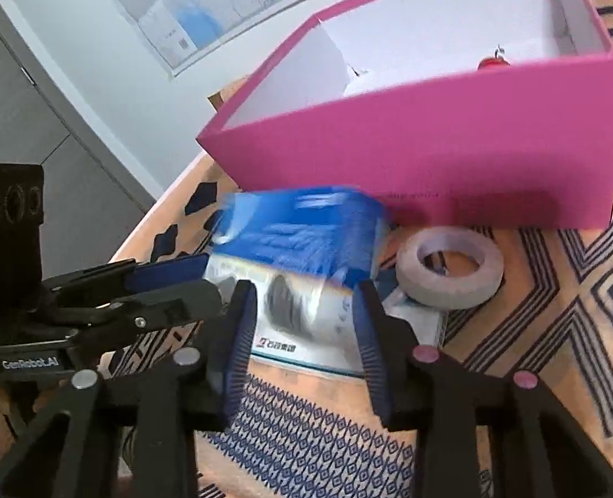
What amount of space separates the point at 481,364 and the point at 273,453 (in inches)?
4.73

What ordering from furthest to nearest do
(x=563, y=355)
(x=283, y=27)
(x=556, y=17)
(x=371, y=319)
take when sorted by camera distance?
(x=283, y=27)
(x=556, y=17)
(x=563, y=355)
(x=371, y=319)

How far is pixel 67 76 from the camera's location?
1.017 m

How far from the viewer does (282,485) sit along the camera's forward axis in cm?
15.4

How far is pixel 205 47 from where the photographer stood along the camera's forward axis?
0.560 m

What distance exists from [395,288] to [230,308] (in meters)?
0.105

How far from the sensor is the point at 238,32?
1.616 ft

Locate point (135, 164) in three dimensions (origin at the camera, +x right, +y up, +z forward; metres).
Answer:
(-0.728, 0.341, 1.306)

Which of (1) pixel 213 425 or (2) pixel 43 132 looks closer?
(1) pixel 213 425

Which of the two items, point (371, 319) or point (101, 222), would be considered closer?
point (371, 319)

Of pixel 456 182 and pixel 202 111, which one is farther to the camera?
pixel 202 111

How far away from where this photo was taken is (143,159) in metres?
1.257

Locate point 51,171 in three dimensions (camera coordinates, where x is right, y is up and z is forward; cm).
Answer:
(-101.2, 27.0, 106.6)

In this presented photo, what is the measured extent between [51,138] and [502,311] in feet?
4.913

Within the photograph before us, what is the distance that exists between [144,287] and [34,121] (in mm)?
1346

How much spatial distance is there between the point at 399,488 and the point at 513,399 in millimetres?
100

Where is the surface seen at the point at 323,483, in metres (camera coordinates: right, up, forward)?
(0.009, -0.120, 0.146)

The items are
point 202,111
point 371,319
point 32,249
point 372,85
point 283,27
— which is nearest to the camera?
point 371,319

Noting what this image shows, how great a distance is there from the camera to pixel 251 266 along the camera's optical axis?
0.159 metres

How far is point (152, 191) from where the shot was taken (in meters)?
1.393

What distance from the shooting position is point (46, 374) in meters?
0.105

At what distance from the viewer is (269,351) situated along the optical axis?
20.1cm

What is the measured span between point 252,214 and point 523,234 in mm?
155
